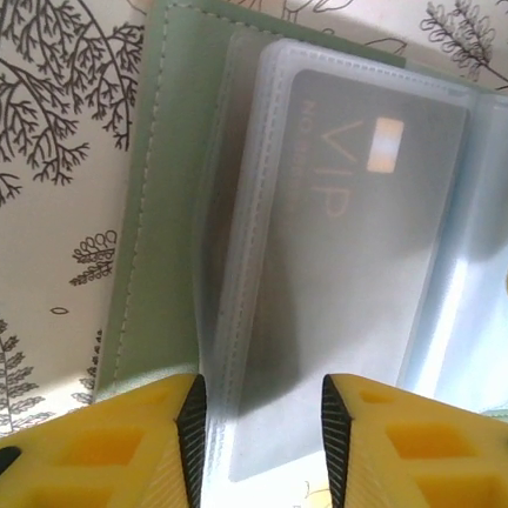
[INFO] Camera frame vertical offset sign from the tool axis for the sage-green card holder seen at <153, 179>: Up
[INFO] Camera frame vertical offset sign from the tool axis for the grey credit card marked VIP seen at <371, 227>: Up
